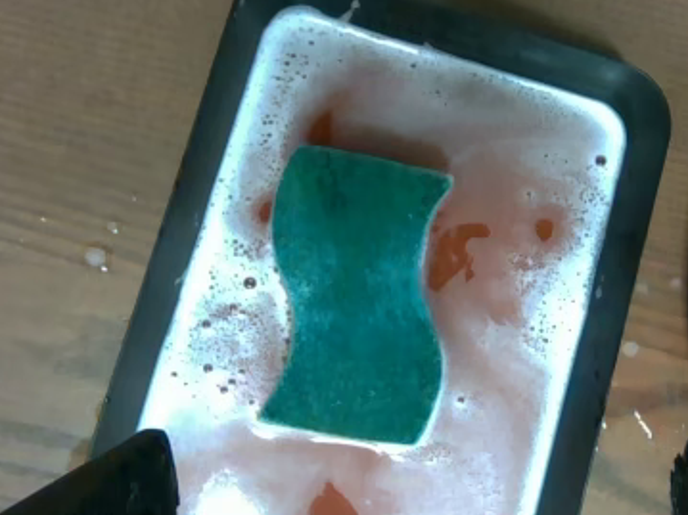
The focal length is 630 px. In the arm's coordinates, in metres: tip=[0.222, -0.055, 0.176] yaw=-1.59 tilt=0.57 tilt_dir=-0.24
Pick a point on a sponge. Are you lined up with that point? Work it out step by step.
Sponge: at (359, 299)
Where the gripper would land: (366, 364)
Gap right in the image ≈ -0.004 m
Gap up in the image ≈ 0.028 m
Image right, in the arm's axes = (cos(yaw), sin(yaw)) = (cos(-1.59), sin(-1.59)) = (-0.019, -1.000)
Image up, in the arm's axes = (-sin(yaw), cos(yaw)) = (1.000, -0.019)
Move = gap right * image right + gap up * image up = -0.004 * (-0.019, -1.000) + 0.028 * (1.000, -0.019) = (0.028, 0.003) m
Target = tip + move = (0.222, -0.055) + (0.028, 0.003) = (0.250, -0.052) m
Length of the move = sqrt(0.028^2 + 0.003^2) = 0.028 m
Lined up (within 0.02 m)? 0.028 >= 0.02, so no
